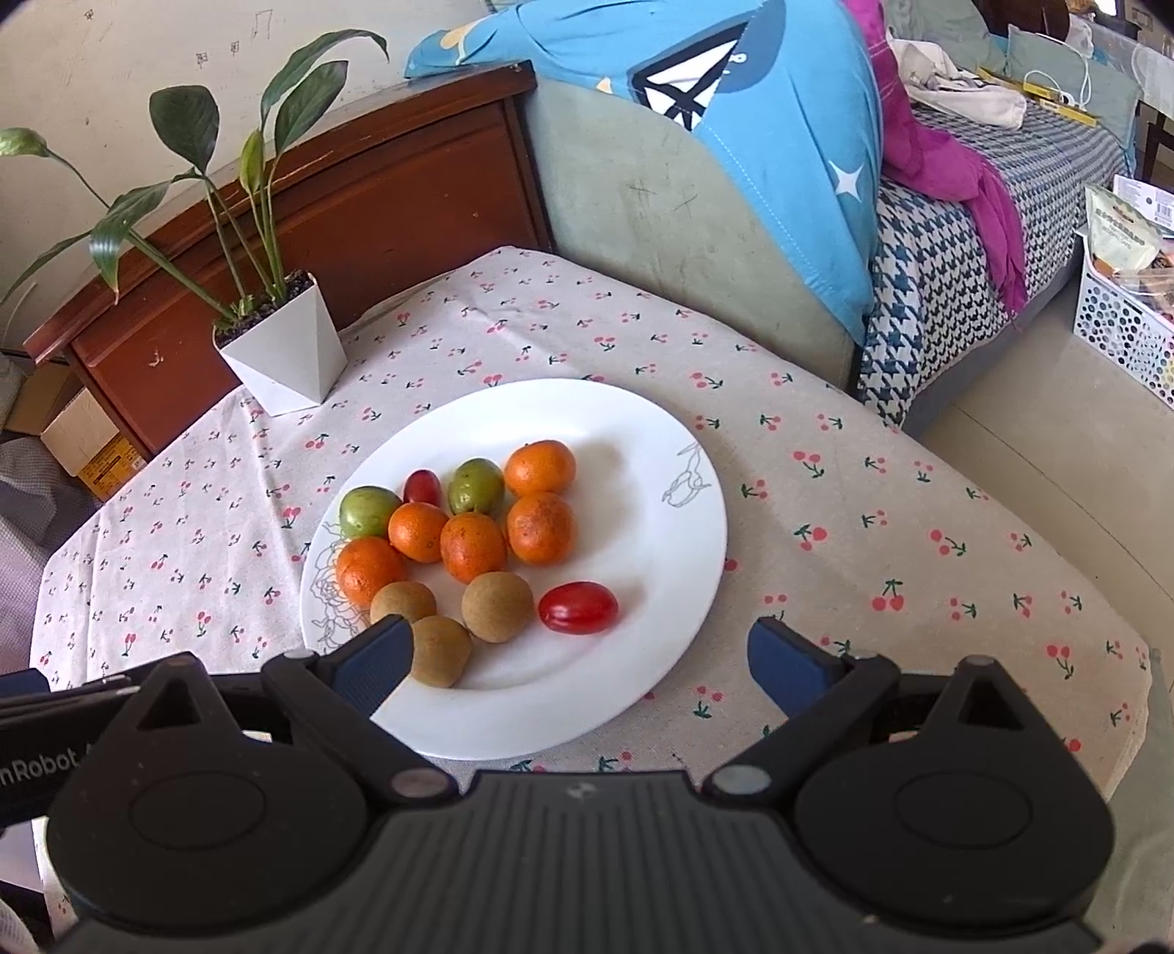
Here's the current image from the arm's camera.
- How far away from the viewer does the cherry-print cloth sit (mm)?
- 217mm from the camera.
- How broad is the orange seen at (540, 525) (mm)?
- That'd be about 28mm.
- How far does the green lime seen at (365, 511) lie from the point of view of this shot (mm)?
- Estimated at 245mm.
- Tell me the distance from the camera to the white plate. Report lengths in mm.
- The camera is 246mm from the white plate.
